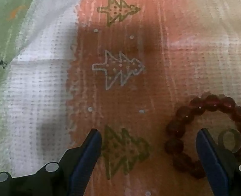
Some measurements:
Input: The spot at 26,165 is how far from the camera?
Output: roughly 129 mm
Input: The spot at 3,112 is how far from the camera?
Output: roughly 146 mm
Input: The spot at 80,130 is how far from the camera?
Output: roughly 133 mm
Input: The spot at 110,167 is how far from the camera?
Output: roughly 122 mm
